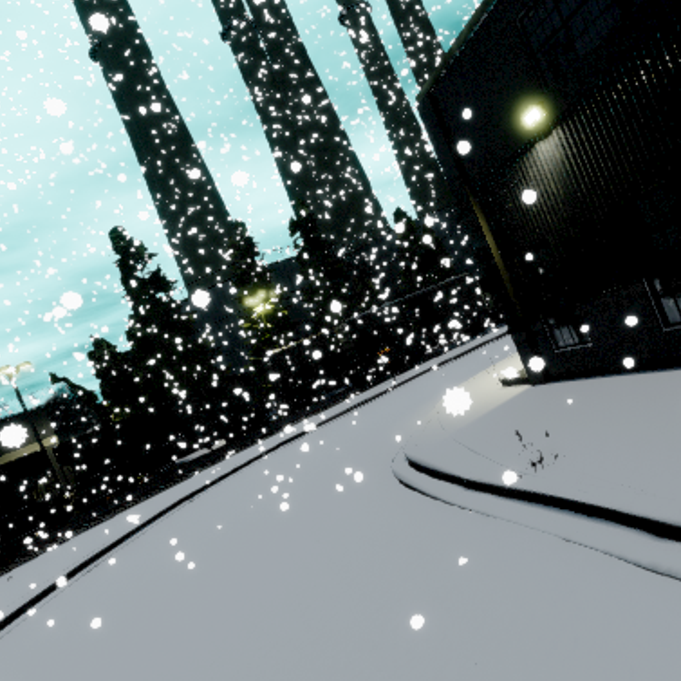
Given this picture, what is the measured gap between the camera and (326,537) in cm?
1042

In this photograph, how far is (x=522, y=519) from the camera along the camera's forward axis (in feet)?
22.7

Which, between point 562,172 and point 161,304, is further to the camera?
point 161,304

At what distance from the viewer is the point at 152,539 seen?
18.8 m

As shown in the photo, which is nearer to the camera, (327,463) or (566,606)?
(566,606)

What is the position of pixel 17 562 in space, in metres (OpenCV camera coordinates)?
(-13.32, 9.47, 27.04)

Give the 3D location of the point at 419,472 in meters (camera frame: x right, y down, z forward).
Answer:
(1.67, 2.69, 11.55)

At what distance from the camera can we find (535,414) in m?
11.1

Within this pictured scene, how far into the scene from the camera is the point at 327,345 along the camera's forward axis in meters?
44.4

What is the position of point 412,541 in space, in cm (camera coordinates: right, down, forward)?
(109, 291, 825)

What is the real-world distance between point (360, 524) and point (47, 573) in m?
13.5

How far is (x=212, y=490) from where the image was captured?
2429cm

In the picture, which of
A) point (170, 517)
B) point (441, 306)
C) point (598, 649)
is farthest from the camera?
point (441, 306)

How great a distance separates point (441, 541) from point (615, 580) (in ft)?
10.3

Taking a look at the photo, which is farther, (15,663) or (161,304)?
(161,304)

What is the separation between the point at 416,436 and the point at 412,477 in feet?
10.2

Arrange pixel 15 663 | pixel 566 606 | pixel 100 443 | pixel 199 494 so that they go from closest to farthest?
1. pixel 566 606
2. pixel 15 663
3. pixel 199 494
4. pixel 100 443

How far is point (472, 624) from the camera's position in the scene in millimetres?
5350

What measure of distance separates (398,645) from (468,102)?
1130cm

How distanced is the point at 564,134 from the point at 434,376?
21.5 meters

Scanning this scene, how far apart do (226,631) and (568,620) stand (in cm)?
518

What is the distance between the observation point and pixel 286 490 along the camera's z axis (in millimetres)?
16813

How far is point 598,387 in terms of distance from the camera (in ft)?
36.0
